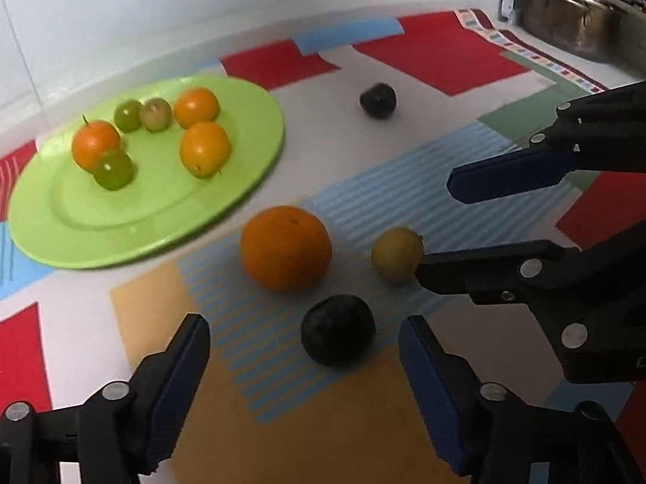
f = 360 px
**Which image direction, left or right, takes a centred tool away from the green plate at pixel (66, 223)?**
Right

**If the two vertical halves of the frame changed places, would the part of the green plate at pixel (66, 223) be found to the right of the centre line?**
Yes

